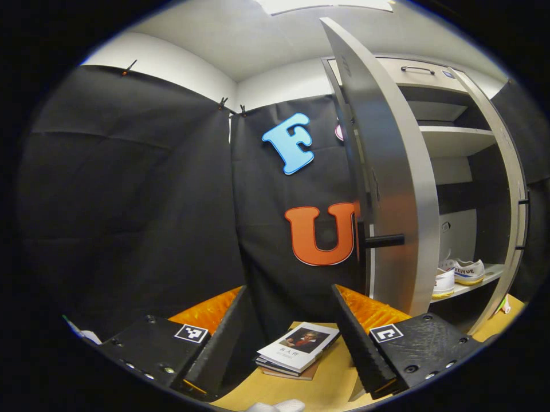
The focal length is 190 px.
Tell me: the point at column 443, row 191 or the point at column 196, row 275, which is nearer the camera?
Answer:
The point at column 443, row 191
Give me the depth of the point at column 350, row 238. A rough figure will do. Say it as you would aloud.
Answer:
Seven hundred fifty-five millimetres
In this picture, how far from the camera is the point at column 445, row 190? A rough figure will do. Say it as you would aloud.
Answer:
Four hundred fourteen millimetres
Am I right that the point at column 244, row 113 is closer to the camera than the point at column 172, row 187, or not?
Answer:
No
Estimate the camera's range to the point at column 155, row 165. A rough figure will do. Say it as you would aloud.
Answer:
Five hundred eighty millimetres
In the actual world, the point at column 443, row 191 is how far from the point at column 196, row 275? A rough figure will do. Say it as you would aloud.
Answer:
Nine hundred seventy-nine millimetres
